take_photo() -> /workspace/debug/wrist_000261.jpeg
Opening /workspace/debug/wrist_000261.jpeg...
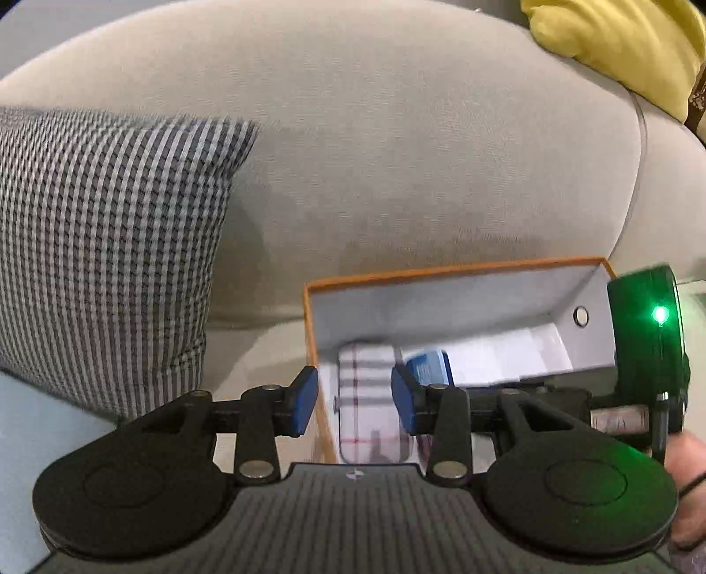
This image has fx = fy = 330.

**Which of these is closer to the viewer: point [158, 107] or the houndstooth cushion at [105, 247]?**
the houndstooth cushion at [105, 247]

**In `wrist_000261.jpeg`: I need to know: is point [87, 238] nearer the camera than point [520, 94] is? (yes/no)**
yes

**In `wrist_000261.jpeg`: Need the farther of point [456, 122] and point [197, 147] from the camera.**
point [456, 122]

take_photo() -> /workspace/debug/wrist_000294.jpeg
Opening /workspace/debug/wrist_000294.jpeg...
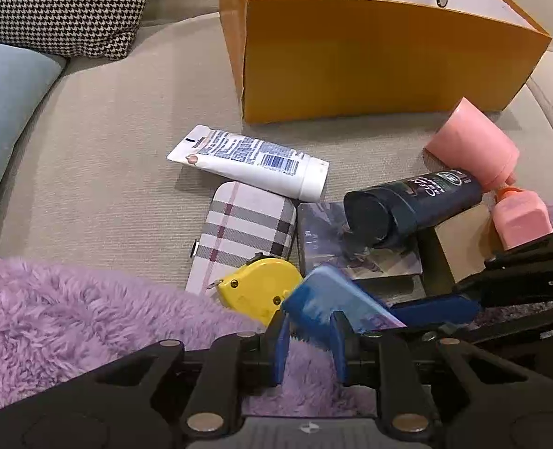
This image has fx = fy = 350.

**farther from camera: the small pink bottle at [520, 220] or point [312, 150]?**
point [312, 150]

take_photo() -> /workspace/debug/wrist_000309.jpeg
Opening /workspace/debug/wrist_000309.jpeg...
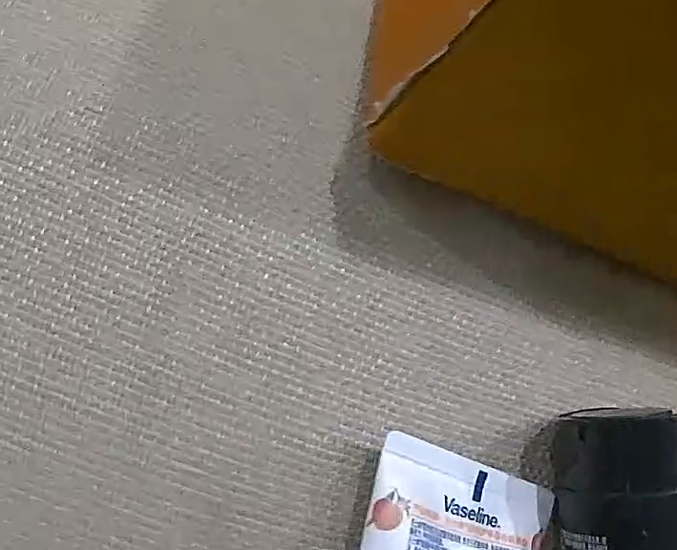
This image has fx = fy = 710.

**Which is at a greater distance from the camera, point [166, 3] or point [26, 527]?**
point [166, 3]

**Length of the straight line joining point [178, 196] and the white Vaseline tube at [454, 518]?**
9.3 cm

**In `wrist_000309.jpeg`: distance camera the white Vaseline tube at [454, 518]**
15.1 cm

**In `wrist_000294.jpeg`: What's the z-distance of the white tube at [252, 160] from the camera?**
22.6 cm

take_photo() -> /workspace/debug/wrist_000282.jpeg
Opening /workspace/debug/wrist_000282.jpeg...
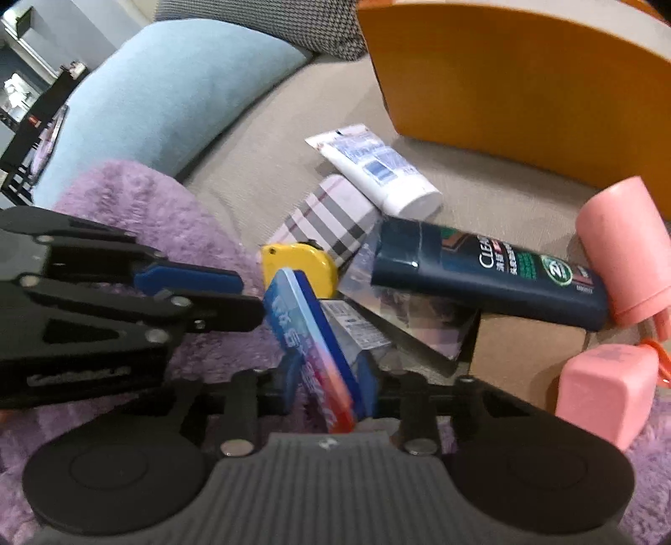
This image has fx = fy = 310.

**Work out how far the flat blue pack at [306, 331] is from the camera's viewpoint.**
12.6 cm

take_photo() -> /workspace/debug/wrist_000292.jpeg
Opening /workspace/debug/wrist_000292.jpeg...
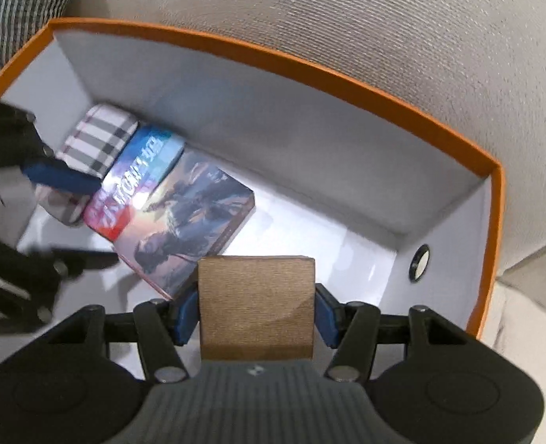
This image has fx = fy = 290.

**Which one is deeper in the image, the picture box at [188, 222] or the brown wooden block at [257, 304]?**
the picture box

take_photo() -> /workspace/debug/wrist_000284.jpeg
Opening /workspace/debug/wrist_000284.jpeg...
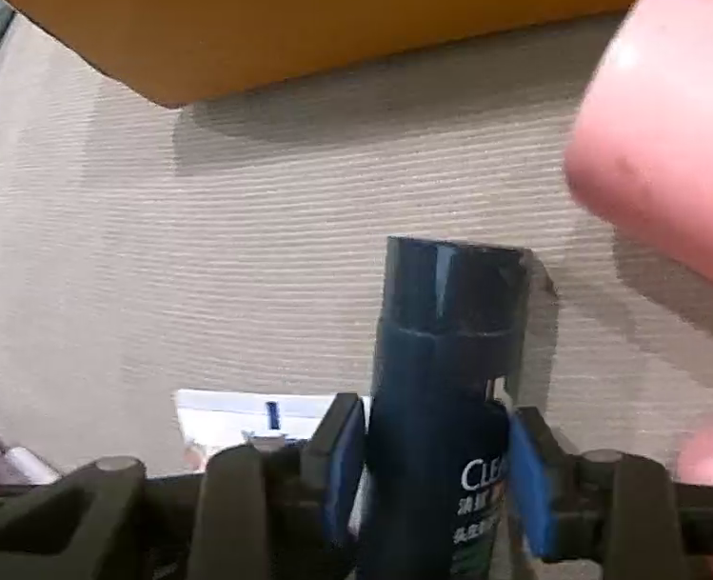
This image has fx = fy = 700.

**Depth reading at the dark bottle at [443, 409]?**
12.5 cm

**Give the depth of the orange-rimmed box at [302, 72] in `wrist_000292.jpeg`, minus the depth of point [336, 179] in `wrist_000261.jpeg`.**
-8.9 cm

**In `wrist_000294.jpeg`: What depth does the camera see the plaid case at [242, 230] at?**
21.7 cm

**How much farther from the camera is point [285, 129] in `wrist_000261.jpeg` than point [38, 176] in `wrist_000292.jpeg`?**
5.9 cm

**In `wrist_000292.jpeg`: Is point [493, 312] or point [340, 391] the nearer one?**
point [340, 391]

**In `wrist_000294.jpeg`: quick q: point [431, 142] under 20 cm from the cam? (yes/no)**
no

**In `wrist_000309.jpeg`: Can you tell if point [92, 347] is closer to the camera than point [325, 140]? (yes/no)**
yes

